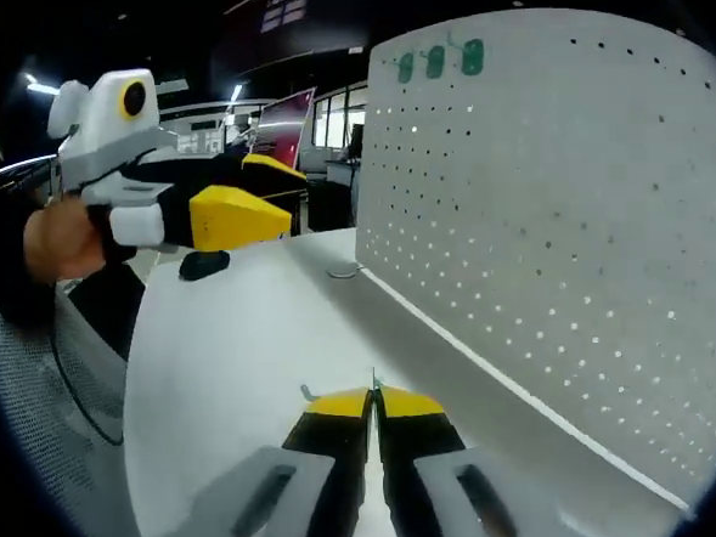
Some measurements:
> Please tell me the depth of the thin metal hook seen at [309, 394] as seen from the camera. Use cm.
21.7
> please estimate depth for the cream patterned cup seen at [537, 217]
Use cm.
not in this picture
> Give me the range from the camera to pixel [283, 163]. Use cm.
62.9
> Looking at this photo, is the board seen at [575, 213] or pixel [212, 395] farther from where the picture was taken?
pixel [212, 395]
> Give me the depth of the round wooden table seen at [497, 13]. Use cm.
not visible
